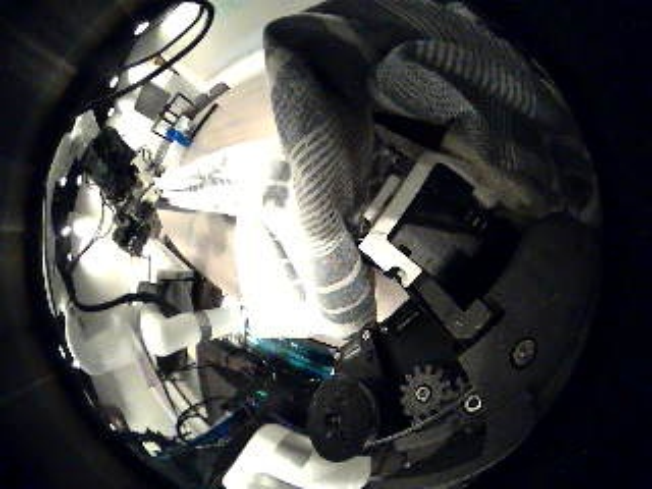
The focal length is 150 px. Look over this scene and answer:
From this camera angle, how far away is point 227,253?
0.413 m

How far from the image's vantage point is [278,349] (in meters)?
0.408

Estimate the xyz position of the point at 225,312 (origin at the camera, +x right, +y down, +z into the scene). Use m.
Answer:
(-0.314, 0.237, 0.425)

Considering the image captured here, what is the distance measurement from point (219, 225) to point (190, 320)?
30.6 centimetres

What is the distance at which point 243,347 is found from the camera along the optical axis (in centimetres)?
44.6

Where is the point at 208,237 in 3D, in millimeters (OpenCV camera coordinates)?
(-388, -11, 459)

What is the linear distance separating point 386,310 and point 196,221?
701 millimetres

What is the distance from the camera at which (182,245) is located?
535 mm

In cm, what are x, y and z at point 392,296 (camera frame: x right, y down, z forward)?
(13.0, 10.2, 25.6)

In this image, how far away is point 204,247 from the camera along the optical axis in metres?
0.461

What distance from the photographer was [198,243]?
480 millimetres

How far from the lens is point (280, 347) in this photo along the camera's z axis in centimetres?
40.8

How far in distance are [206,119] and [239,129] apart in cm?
68.7

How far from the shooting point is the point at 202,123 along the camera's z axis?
2.534 feet

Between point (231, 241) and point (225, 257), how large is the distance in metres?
0.054

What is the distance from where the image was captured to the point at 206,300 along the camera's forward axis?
151.9 centimetres
